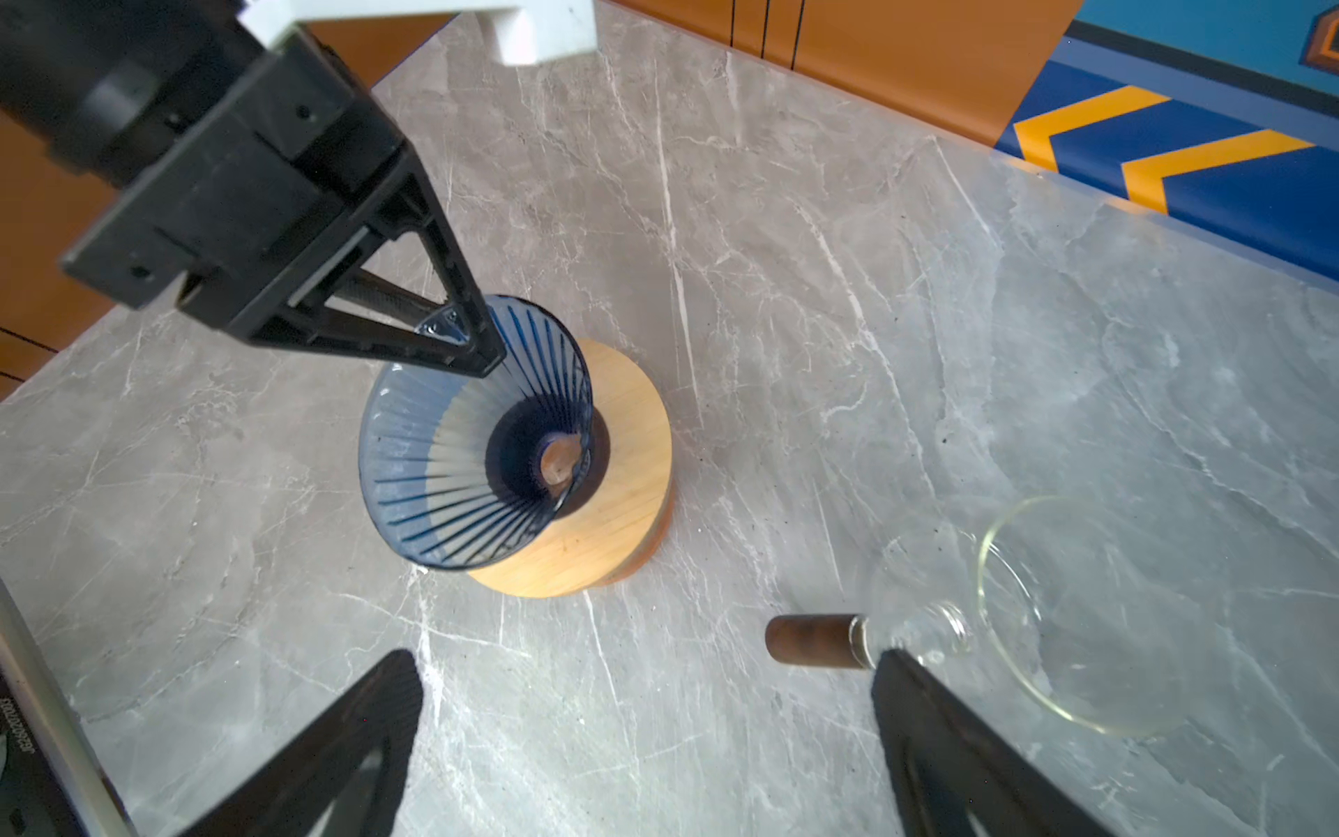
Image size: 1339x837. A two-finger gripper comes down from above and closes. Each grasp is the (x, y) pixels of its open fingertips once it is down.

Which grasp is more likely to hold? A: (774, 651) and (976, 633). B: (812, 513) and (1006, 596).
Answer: A

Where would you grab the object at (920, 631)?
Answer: [[849, 585], [875, 697]]

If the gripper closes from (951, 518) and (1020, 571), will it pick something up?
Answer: Yes

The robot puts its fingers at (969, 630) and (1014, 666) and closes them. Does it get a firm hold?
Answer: No

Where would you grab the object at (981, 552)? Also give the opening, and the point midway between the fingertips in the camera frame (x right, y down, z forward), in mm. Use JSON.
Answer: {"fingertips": [[967, 515], [1015, 552]], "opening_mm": 30, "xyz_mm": [203, 73, 283]}

